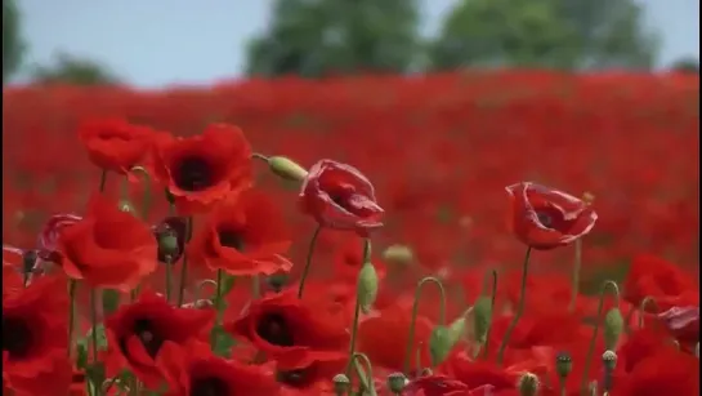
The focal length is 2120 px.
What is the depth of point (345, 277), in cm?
150.5
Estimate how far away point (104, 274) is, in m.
1.14
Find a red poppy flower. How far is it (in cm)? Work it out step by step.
Pixel: (293, 330)
Edges: (228, 323), (348, 345)
Size in pixels = sqrt((348 - 228)^2 + (345 - 323)^2) = 122 px
Real size: about 7.0 cm
Depth = focal length * real size / size in pixels = 2120 * 7.0 / 122 = 121.6 cm
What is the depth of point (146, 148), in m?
1.27
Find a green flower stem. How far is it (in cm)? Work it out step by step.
Pixel: (357, 310)
Edges: (348, 376), (367, 239)
Size in pixels = sqrt((367 - 348)^2 + (376 - 239)^2) = 138 px
Real size: about 8.1 cm
Depth = focal length * real size / size in pixels = 2120 * 8.1 / 138 = 124.4 cm
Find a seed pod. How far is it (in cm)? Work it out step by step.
Pixel: (367, 287)
Edges: (366, 312), (369, 262)
Size in pixels = sqrt((369 - 366)^2 + (312 - 262)^2) = 50 px
Real size: about 2.9 cm
Depth = focal length * real size / size in pixels = 2120 * 2.9 / 50 = 123.0 cm
